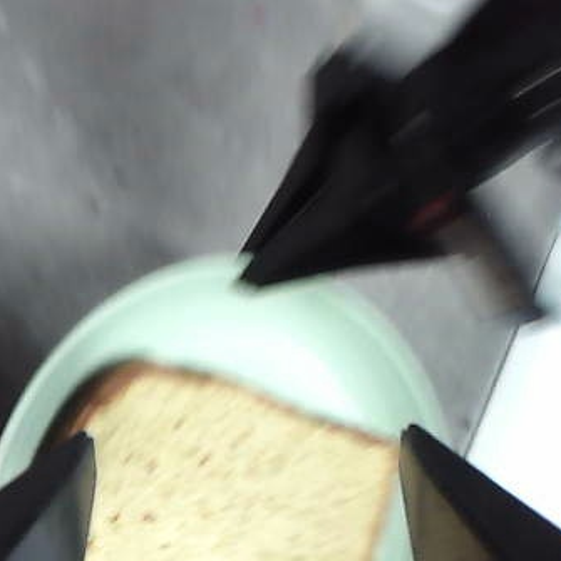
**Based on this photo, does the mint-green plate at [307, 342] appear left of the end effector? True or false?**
false

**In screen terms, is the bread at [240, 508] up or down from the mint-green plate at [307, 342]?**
down

